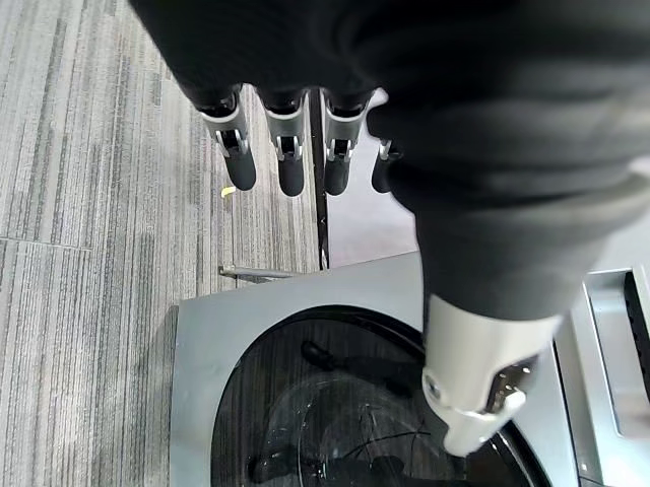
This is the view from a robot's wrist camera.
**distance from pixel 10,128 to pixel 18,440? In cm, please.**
49.3 cm

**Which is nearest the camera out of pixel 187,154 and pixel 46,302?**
Pixel 46,302

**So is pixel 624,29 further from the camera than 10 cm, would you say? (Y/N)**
N

